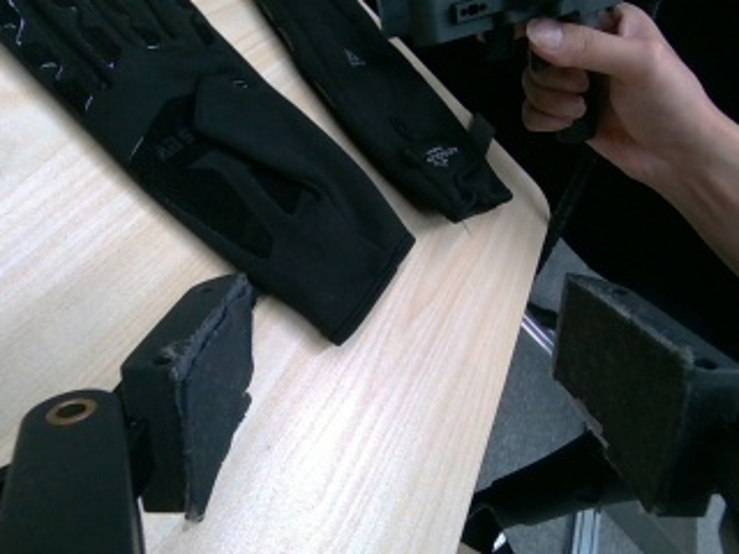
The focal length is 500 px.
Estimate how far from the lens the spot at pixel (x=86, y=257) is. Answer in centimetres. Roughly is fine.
Close to 17 centimetres.
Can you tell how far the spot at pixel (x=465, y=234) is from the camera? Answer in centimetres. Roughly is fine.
31 centimetres or so.
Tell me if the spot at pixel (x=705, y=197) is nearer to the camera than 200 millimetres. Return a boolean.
False
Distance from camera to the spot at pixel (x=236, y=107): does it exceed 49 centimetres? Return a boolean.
False
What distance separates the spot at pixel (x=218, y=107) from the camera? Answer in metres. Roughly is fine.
Roughly 0.22 metres from the viewpoint.
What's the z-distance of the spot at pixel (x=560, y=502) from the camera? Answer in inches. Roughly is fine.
The camera is 17 inches from the spot at pixel (x=560, y=502).
